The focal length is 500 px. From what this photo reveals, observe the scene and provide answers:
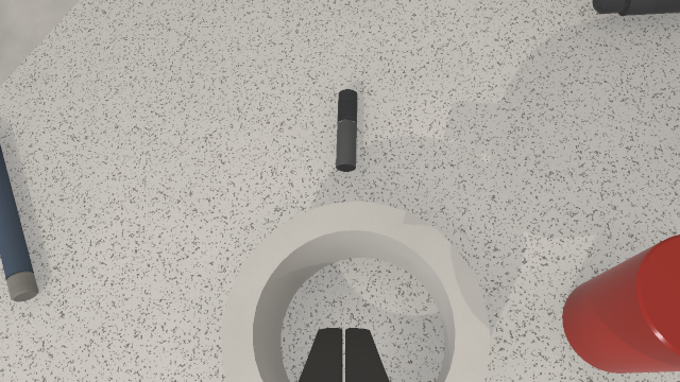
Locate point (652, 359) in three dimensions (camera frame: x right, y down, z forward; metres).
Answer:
(0.101, 0.054, 0.163)

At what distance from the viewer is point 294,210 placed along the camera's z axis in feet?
0.848

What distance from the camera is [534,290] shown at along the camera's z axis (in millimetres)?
231

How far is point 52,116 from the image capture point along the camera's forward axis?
0.975 ft

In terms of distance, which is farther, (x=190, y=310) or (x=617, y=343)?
(x=190, y=310)

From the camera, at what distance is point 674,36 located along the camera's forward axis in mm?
269

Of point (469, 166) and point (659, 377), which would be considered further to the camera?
point (469, 166)

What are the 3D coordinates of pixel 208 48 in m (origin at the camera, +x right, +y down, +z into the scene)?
(-0.079, -0.086, 0.302)

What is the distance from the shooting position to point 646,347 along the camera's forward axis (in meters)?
0.159

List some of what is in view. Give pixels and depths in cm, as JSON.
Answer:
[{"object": "battery", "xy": [346, 131], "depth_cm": 26.0}, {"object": "cylinder", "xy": [629, 313], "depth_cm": 15.9}, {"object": "marker", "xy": [14, 243], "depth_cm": 25.8}]

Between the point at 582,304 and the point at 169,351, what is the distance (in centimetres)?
18.6

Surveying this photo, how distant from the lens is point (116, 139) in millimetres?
286

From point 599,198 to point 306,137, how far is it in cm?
15.0

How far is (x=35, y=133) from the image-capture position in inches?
11.58

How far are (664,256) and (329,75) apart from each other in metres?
0.188

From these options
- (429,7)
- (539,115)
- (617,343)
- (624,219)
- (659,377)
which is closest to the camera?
(617,343)

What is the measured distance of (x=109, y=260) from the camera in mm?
261

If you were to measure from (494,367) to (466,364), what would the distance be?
0.168 feet
